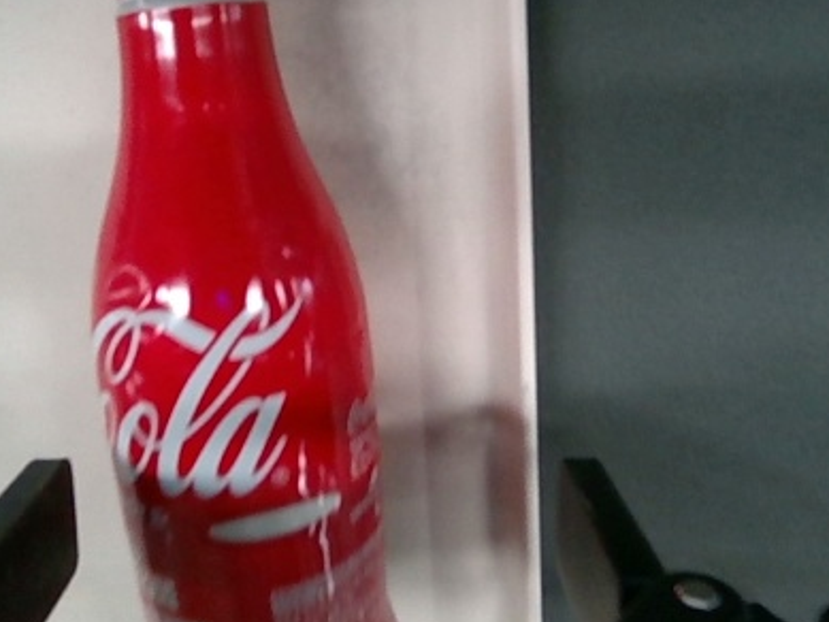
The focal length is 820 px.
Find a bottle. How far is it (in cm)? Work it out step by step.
Position in the image: (226, 384)
Edges: (92, 310), (359, 282)
Size in pixels = √((359 − 92)² + (310 − 282)²) = 268 px
Physical size ≈ 4.8 cm
Depth = focal length × physical size / size in pixels = 820 × 4.8 / 268 = 14.7 cm
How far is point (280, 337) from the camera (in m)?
0.138
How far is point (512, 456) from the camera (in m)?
0.191
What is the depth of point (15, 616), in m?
0.116
